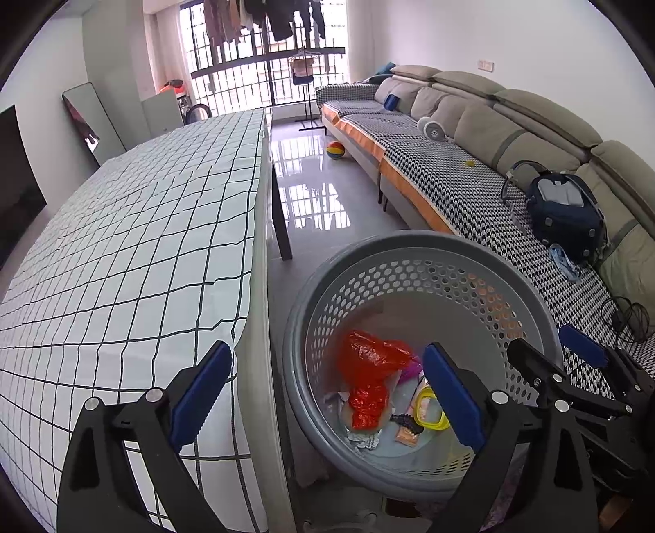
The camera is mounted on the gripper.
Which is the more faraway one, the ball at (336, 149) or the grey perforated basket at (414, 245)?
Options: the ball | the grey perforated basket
the ball
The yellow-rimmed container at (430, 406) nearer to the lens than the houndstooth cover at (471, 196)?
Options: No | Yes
Yes
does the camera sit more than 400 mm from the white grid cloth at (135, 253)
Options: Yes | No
No
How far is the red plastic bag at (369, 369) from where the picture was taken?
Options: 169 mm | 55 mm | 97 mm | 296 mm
296 mm
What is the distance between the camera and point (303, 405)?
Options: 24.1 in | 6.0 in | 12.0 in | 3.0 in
6.0 in
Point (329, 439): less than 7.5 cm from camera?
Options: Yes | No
No
